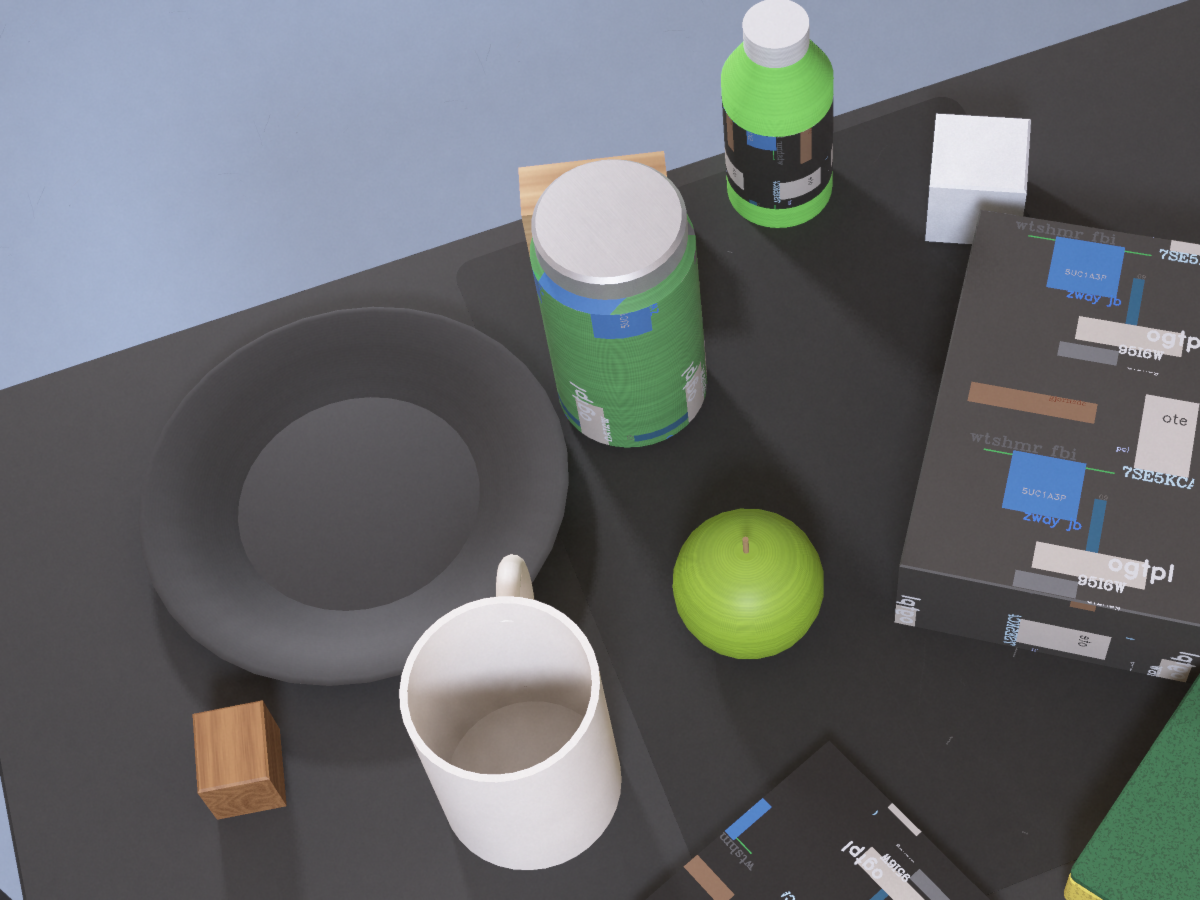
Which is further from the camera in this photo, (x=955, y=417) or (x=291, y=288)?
(x=291, y=288)

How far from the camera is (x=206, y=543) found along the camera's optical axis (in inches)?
35.43

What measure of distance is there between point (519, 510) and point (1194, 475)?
294 mm

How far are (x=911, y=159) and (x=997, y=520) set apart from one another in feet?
0.80

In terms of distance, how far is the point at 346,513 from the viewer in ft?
2.98

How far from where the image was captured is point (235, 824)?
0.84 m

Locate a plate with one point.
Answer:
(349, 491)

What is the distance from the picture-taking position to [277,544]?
2.963ft

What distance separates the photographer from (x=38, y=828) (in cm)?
84.7

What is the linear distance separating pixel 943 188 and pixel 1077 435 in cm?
15.2

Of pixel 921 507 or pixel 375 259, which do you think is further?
pixel 375 259

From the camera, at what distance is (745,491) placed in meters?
0.90

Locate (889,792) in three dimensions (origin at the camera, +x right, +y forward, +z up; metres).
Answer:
(0.121, 0.819, -0.143)

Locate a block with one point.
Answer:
(975, 173)

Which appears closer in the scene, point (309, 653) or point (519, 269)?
point (309, 653)

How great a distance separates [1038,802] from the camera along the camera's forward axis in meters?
0.81

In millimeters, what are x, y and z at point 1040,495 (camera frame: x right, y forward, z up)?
(184, 823, -19)

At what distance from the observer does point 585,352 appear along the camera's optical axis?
2.781ft

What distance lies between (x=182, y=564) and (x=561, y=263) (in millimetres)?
230
